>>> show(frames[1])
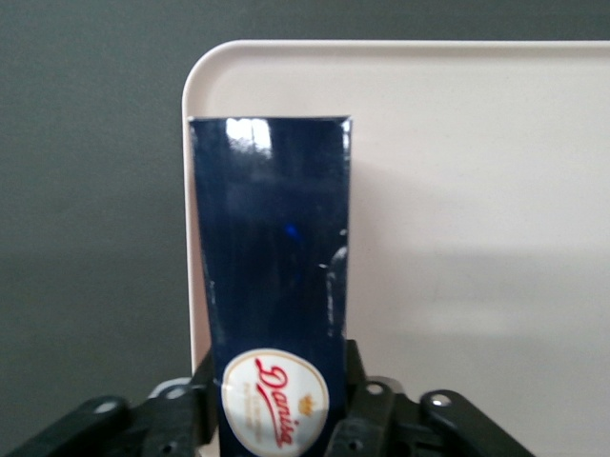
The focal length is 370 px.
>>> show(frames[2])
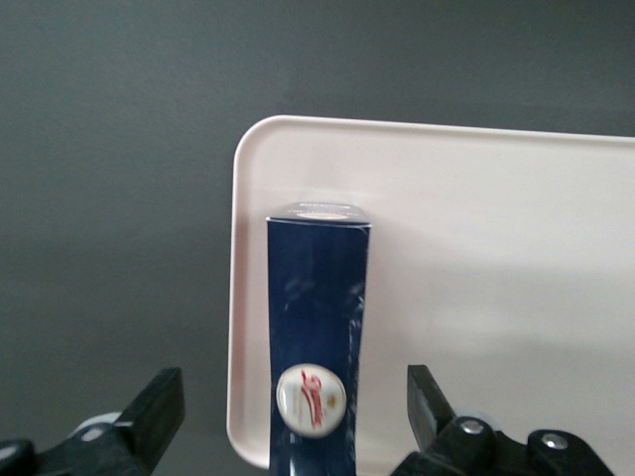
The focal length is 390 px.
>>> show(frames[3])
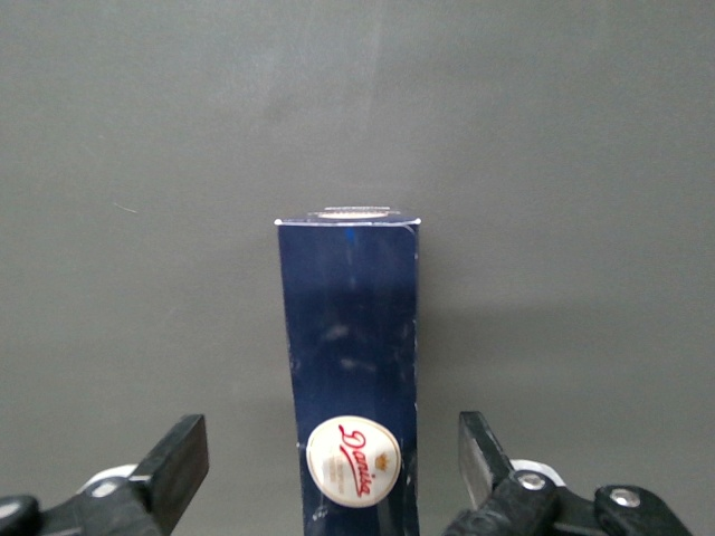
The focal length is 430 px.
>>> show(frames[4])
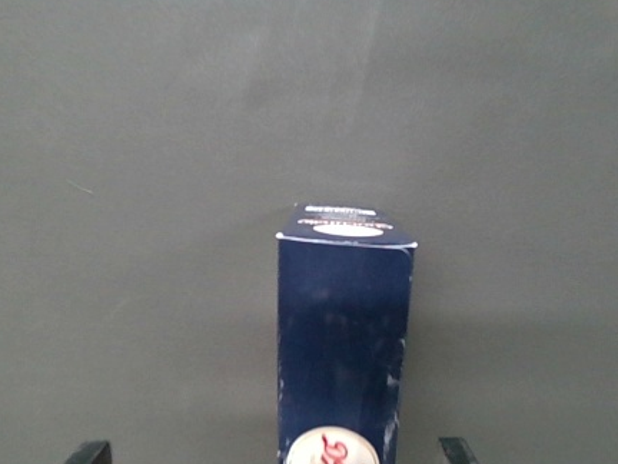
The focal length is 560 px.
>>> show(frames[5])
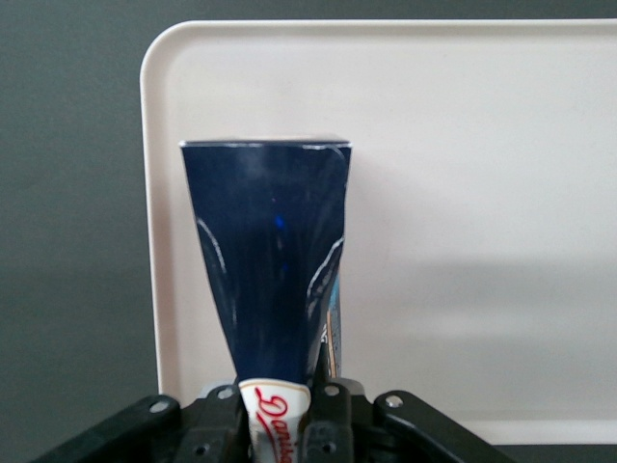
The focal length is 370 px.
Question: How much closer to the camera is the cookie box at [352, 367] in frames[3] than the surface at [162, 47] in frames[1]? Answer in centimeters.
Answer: 8.7

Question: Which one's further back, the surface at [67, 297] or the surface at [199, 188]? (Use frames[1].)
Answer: surface at [67, 297]

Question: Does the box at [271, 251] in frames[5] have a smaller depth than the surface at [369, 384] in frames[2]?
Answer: Yes.

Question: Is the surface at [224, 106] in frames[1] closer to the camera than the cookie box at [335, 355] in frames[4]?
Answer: No.

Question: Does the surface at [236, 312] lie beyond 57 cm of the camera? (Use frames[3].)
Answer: No.

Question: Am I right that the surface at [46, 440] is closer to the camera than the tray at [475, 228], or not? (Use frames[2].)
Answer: No.

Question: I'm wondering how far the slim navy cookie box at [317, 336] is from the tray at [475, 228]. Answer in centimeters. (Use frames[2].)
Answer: 15.4

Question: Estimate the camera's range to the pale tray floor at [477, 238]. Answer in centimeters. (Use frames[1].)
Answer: 20.8

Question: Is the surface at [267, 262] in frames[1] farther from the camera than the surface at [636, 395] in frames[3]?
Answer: No.

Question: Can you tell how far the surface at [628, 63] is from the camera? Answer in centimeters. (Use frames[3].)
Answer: 21.5

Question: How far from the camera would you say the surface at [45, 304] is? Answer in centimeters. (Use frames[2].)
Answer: 32.3

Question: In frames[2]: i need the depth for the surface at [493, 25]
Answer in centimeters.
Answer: 27.1

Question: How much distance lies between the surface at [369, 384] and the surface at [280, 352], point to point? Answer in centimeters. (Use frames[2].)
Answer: 12.1

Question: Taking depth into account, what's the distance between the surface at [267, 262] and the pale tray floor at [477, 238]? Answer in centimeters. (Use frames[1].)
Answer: 15.0

